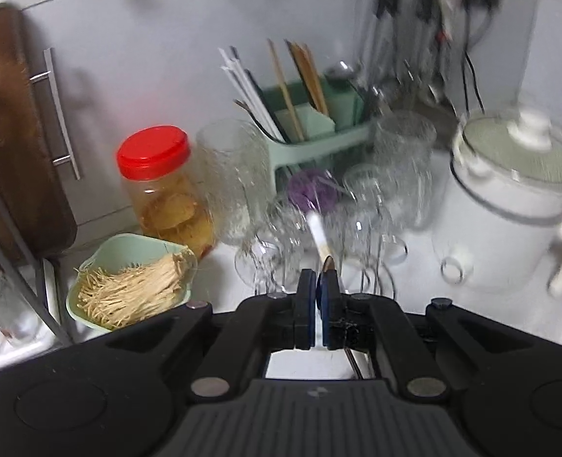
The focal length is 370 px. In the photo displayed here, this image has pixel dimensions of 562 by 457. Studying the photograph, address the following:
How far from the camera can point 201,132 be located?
0.451 metres

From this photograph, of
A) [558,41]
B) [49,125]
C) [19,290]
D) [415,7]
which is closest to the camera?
[19,290]

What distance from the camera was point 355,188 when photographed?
0.396 meters

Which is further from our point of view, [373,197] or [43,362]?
[373,197]

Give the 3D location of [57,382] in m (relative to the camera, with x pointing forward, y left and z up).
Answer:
(0.060, 0.046, -0.032)

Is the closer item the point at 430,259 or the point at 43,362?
the point at 43,362

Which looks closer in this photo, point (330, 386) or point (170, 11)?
point (330, 386)

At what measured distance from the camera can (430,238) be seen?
1.696ft

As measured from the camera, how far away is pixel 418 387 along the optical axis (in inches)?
2.44

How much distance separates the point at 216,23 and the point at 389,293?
0.409 metres

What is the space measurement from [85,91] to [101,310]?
0.262 meters

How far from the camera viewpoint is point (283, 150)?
0.451m

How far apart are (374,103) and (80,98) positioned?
41.5 centimetres

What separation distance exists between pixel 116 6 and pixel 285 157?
0.286 meters

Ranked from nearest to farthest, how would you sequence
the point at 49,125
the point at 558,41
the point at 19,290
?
the point at 19,290, the point at 49,125, the point at 558,41

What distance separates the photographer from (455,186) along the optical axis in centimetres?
40.0

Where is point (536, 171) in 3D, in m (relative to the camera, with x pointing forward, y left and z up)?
(0.316, -0.267, 0.055)

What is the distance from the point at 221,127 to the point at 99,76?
175 mm

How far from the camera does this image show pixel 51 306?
0.408 m

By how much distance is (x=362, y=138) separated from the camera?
0.492 meters

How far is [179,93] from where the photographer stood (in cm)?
45.4

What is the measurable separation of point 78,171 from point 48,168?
0.127 ft

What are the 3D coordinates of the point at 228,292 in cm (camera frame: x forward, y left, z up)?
(46.4, 6.8, -8.2)
